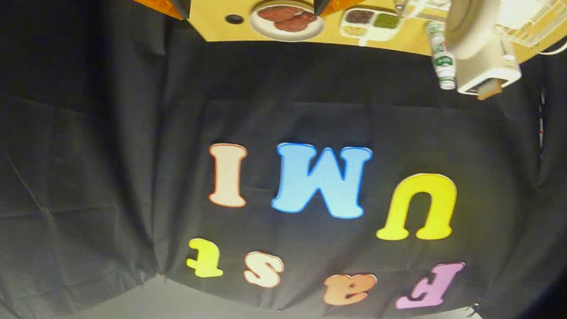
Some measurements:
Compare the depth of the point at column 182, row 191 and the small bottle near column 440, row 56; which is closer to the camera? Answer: the small bottle near column 440, row 56
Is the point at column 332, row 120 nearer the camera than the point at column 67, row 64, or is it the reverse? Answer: the point at column 67, row 64
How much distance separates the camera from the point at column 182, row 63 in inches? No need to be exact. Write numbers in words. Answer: thirty-eight inches
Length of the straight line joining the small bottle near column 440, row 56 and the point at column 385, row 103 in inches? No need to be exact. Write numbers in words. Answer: fourteen inches
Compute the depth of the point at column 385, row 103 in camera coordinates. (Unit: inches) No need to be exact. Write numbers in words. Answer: thirty-three inches
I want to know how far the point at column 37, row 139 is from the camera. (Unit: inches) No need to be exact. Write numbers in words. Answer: eighteen inches
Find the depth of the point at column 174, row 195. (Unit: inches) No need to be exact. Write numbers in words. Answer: forty-two inches
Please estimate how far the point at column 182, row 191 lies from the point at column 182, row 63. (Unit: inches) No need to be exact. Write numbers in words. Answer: twenty-six inches
